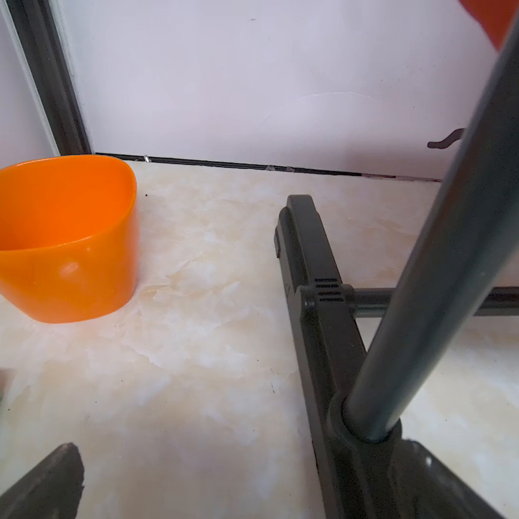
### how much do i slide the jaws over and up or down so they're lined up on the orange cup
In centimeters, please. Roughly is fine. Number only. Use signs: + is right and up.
[-16, +0]

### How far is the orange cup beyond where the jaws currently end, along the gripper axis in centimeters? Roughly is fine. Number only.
20

